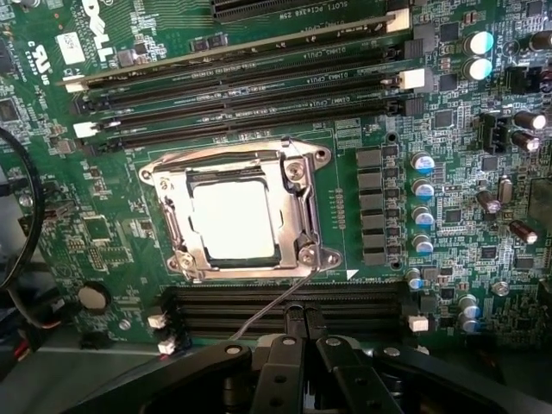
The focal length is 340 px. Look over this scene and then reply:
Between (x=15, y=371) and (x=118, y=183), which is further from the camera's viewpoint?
(x=15, y=371)

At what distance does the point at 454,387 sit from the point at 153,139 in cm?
16.1

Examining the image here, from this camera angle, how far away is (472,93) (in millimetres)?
140

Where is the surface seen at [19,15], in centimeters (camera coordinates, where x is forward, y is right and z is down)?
(16.5, -12.5, -9.5)

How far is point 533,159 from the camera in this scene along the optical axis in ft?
0.48

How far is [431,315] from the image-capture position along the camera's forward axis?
18.3cm

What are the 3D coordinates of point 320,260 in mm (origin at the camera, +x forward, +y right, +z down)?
(180, 24, 26)

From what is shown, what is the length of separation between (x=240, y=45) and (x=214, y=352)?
102mm

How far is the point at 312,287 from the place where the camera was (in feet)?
0.62

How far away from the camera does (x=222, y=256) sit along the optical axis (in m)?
0.19

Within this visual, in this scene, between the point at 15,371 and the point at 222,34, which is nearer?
the point at 222,34

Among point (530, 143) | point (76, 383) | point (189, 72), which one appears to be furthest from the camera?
point (76, 383)

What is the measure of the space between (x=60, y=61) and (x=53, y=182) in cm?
7.0

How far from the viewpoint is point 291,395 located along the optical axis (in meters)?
0.07

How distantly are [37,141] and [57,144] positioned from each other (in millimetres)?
14

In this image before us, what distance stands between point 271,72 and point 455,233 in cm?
11.6

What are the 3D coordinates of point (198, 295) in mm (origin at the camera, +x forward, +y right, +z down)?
(206, -47, 51)

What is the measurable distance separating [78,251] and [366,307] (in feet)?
0.60

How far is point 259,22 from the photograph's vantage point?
14.5cm

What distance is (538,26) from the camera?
12.7 centimetres

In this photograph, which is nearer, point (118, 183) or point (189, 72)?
point (189, 72)

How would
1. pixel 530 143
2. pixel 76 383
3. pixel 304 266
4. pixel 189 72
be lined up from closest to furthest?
pixel 530 143 < pixel 189 72 < pixel 304 266 < pixel 76 383

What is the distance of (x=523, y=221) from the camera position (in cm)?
15.6
